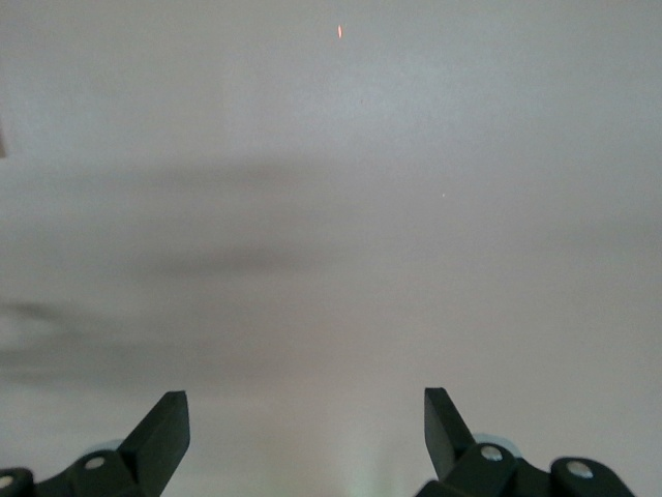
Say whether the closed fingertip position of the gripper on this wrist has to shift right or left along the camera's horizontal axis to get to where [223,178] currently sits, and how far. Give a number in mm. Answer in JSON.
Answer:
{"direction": "left", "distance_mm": 125}

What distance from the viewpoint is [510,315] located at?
0.559 metres

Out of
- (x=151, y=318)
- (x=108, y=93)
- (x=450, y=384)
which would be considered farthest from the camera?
(x=450, y=384)

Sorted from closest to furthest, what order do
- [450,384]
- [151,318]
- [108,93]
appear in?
1. [108,93]
2. [151,318]
3. [450,384]

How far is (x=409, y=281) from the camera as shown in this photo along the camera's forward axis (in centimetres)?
54.1

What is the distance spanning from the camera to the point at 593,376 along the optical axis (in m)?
0.592

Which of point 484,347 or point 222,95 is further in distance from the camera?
point 484,347

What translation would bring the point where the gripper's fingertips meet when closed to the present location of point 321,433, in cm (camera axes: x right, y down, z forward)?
(-0.8, 21.9, 44.4)

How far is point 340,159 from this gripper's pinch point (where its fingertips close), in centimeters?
37.1

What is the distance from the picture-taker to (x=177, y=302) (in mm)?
540

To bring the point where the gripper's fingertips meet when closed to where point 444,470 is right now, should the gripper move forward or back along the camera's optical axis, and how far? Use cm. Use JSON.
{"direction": "back", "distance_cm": 4.0}

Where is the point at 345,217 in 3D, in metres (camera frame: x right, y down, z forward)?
(0.016, -0.041, 0.514)

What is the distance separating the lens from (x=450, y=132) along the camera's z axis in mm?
487

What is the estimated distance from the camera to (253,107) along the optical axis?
1.550 ft

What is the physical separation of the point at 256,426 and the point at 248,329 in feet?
0.529

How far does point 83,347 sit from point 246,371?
0.229 metres

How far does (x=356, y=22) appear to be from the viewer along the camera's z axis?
45.0 centimetres

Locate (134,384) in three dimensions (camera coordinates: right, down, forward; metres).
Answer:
(-0.287, 0.194, 0.574)

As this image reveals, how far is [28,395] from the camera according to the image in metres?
0.574

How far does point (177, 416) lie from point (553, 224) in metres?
0.524

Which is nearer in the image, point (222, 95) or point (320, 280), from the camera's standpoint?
point (222, 95)

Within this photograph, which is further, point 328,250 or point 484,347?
point 484,347

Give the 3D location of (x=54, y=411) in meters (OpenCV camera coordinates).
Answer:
(-0.411, 0.237, 0.583)

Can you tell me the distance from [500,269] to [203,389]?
45.2 cm

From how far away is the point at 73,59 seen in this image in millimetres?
452

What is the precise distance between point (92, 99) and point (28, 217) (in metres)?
0.174

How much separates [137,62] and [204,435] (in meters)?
0.518
